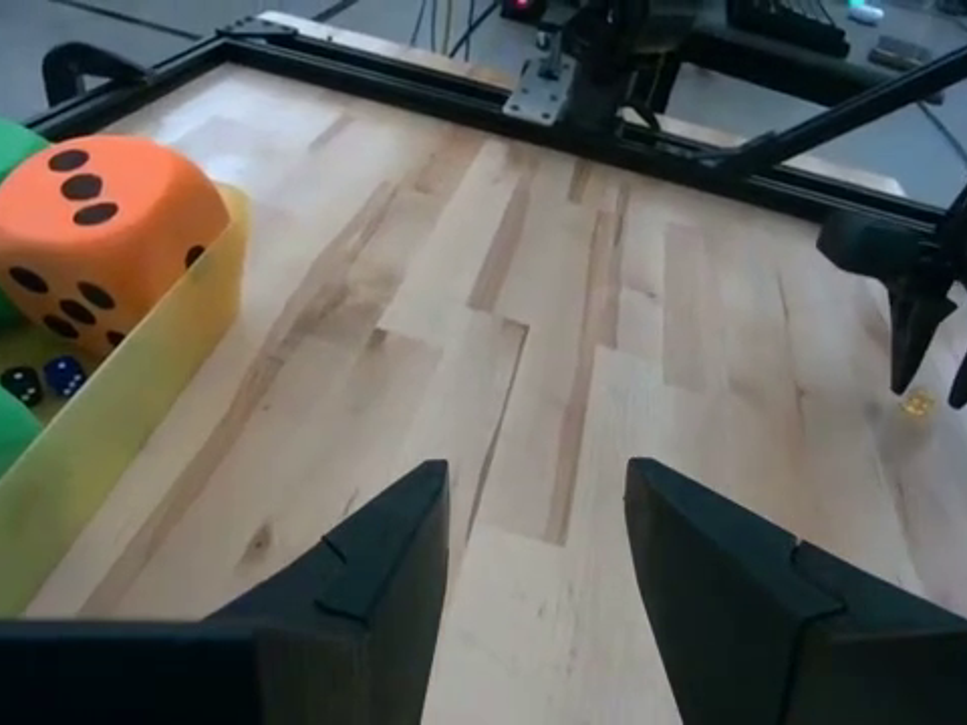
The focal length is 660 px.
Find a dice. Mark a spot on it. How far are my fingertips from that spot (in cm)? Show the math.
Where the fingertips would meet: pixel (544, 482), depth: about 11.0 cm
Dice: pixel (107, 218), depth: about 27.7 cm
Forward = object depth - fingertip depth = 27.7 - 11.0 = 16.7 cm
Right of the fingertips: about -17.1 cm
Down from the fingertips: about -8.3 cm
Straight-line distance = sqrt(forward^2 + right^2 + down^2) = sqrt(16.7^2 + (-17.1)^2 + (-8.3)^2) = 25.3 cm
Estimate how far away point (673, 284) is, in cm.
48.5
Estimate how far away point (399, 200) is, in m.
0.502
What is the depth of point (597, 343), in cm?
41.6
